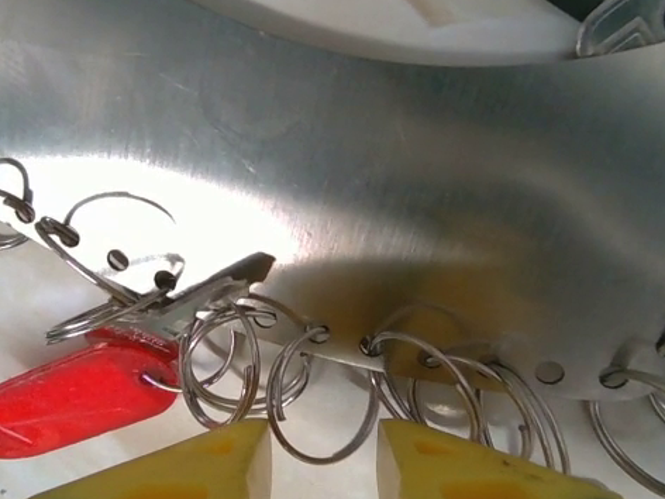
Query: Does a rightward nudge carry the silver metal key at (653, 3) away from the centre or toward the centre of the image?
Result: away from the centre
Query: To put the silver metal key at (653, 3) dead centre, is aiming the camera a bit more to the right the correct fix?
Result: yes
